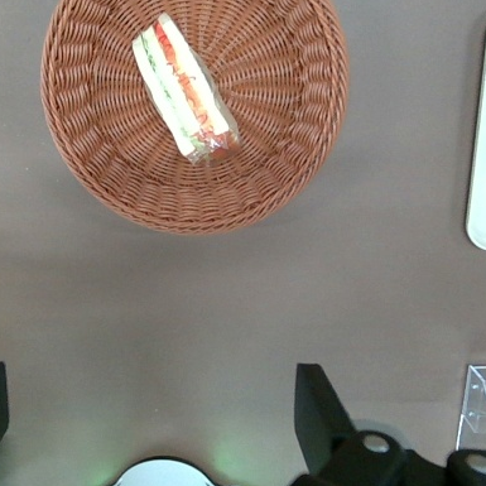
Question: Looking down from my wrist, is the basket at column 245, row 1 off to my left?
(A) Yes
(B) No
Answer: B

Question: if the hand moves 19 cm straight ahead, does it still fall short of the basket
(A) Yes
(B) No
Answer: A

Question: Point the gripper at the basket: going by the camera picture, up or down?
(A) down
(B) up
Answer: B

